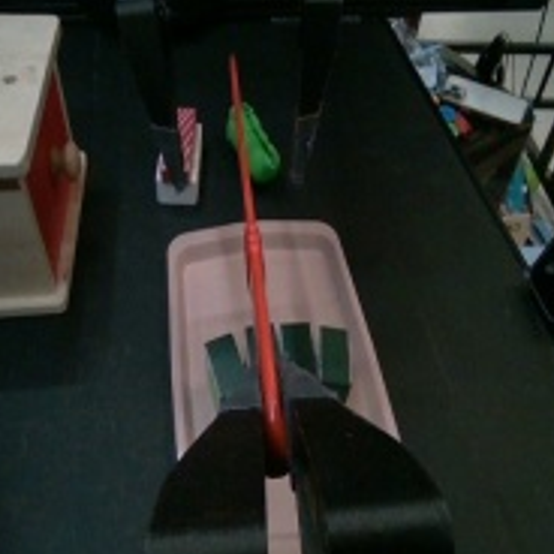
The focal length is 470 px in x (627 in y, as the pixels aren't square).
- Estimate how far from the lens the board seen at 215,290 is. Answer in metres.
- roughly 0.358 m
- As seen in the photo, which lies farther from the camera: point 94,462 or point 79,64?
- point 79,64
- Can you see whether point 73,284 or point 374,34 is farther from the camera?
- point 374,34
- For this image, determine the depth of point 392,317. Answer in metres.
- roughly 0.364 m
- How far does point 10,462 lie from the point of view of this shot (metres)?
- roughly 0.276 m
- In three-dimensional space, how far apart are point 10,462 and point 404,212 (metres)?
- roughly 0.341 m
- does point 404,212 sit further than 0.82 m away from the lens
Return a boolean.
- false
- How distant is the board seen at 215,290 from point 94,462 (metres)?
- roughly 0.127 m
